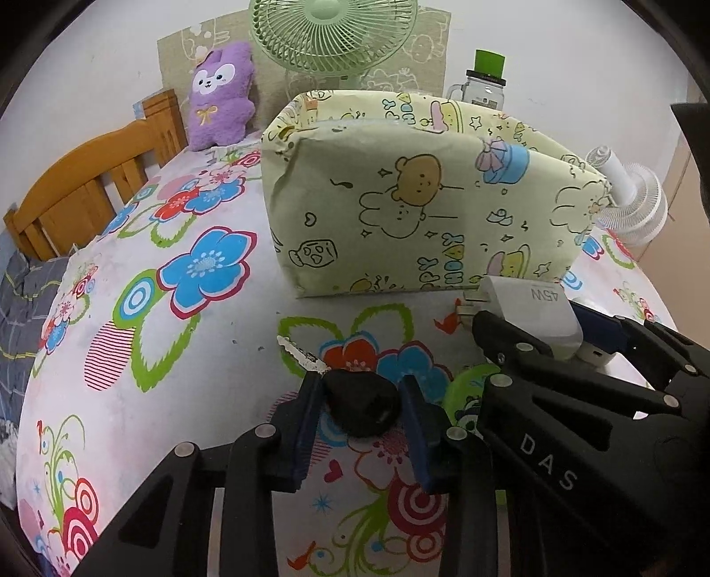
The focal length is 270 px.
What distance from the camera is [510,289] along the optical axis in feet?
0.441

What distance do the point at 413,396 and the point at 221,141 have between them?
1.655 ft

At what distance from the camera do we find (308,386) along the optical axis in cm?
10.6

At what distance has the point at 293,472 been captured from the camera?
0.206 feet

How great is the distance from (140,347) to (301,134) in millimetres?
163

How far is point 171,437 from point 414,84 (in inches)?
25.59

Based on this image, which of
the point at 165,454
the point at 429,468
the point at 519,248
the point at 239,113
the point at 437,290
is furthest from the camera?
the point at 239,113

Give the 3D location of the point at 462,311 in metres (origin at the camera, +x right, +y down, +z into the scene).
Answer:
(0.064, 0.001, 0.159)

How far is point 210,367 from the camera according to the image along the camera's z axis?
134 millimetres

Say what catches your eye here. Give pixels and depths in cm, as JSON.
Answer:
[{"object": "worktop", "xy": [132, 363], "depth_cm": 13.1}, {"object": "key", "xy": [362, 408], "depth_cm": 11.4}]

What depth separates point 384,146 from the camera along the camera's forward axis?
0.087 m

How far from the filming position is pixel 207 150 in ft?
1.227

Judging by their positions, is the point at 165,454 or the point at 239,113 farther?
the point at 239,113

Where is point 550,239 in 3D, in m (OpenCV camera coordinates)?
(0.114, -0.042, 0.129)

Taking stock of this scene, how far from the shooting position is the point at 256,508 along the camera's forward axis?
0.045 m

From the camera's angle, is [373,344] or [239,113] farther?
[239,113]

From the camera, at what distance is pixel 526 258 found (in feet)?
0.467
